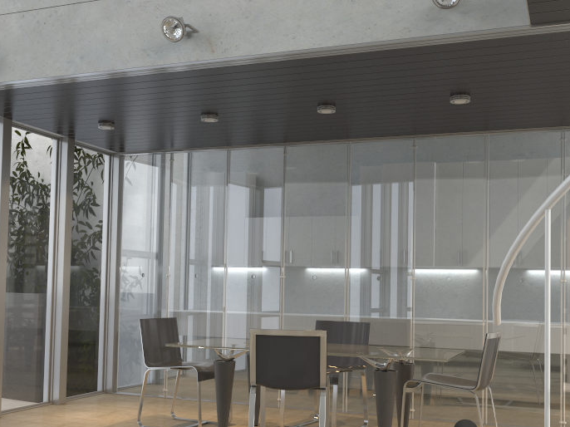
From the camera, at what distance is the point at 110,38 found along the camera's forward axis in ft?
17.1

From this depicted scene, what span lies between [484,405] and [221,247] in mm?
3078

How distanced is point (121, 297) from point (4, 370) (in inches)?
68.9

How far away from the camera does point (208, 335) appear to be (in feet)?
25.5

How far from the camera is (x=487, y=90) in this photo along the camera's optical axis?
18.0ft

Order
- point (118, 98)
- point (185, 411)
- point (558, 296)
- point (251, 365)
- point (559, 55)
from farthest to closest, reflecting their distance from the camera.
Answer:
1. point (185, 411)
2. point (558, 296)
3. point (118, 98)
4. point (251, 365)
5. point (559, 55)

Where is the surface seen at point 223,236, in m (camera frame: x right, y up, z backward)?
(-0.65, -0.24, -7.83)

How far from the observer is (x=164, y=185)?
8.11 m

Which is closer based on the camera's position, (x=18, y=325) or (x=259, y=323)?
(x=18, y=325)

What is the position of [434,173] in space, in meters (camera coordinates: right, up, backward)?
(1.42, 0.38, -7.04)

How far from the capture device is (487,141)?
6936 mm

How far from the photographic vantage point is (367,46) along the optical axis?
4518 mm

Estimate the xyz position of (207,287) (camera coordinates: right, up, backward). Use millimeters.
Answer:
(-829, -785, -7819)

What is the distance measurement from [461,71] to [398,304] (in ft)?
8.89

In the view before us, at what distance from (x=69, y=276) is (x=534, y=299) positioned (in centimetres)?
452

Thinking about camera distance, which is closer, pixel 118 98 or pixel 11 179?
pixel 118 98

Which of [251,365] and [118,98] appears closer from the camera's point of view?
[251,365]

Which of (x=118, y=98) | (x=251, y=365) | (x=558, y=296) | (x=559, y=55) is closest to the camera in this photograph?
(x=559, y=55)

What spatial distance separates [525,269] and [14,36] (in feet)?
15.4

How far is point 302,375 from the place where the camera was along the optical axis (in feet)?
16.7

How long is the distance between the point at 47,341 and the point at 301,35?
4.32 m

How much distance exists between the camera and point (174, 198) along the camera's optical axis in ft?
26.4

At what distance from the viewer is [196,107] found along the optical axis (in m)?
6.17
